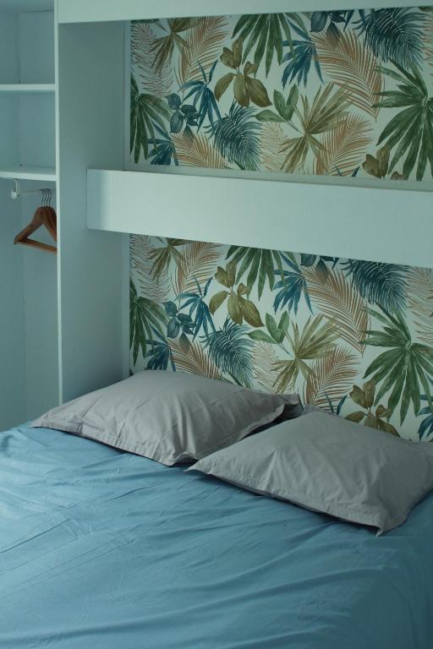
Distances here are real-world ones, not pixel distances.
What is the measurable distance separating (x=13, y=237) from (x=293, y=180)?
136cm

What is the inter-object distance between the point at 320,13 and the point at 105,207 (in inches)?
41.4

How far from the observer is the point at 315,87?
9.04 feet

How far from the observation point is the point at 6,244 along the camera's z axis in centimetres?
351

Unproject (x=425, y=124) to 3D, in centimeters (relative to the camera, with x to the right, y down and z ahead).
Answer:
(66, -63, 256)

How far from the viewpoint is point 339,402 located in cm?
290

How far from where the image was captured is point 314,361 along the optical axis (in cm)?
292

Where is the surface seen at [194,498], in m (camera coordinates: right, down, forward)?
(-0.06, 0.52, 2.42)

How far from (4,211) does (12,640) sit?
7.05 ft

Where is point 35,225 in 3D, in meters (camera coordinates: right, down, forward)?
(-0.74, -0.41, 3.32)

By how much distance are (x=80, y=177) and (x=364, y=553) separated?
1774 millimetres

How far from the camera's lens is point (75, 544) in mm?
2146

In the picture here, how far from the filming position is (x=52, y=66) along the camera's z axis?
3.32 metres

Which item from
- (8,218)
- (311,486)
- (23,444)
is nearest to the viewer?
(311,486)

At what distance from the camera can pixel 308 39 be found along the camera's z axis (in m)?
2.73

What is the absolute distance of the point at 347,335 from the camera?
2.83 meters

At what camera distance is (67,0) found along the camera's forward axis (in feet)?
9.40

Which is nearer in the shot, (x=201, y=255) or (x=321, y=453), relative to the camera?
(x=321, y=453)

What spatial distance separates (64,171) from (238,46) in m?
0.78

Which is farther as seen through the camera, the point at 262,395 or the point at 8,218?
the point at 8,218

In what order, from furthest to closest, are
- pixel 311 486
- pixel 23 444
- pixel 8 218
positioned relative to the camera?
pixel 8 218 > pixel 23 444 > pixel 311 486

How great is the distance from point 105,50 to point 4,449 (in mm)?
1539
